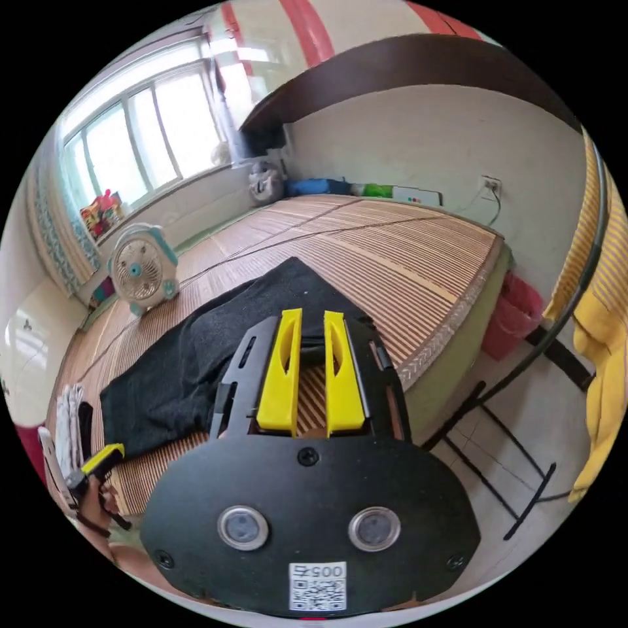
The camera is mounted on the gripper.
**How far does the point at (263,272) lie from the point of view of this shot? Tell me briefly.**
The distance between the lens and the point at (263,272) is 49.4 cm.

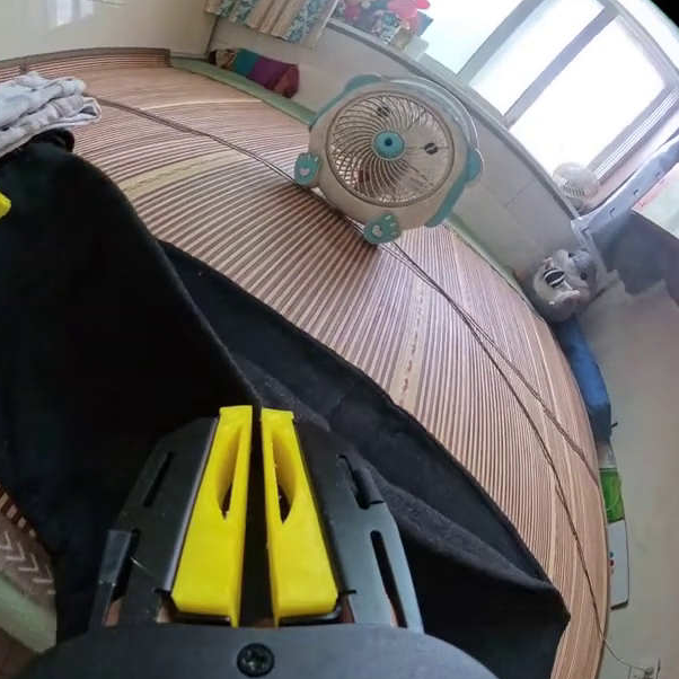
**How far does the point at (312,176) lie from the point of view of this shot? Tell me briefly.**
The distance between the lens and the point at (312,176) is 56.9 cm.

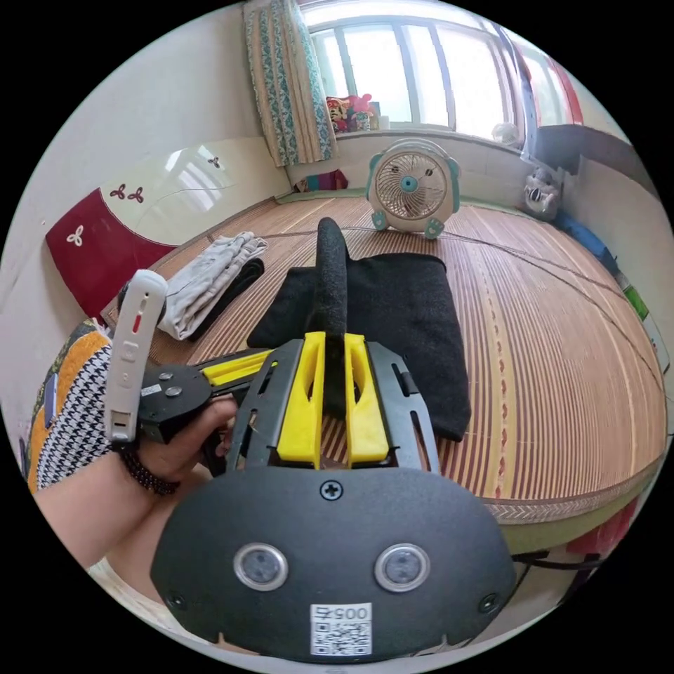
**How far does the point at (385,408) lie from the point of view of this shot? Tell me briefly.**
The distance between the lens and the point at (385,408) is 7.4 cm.

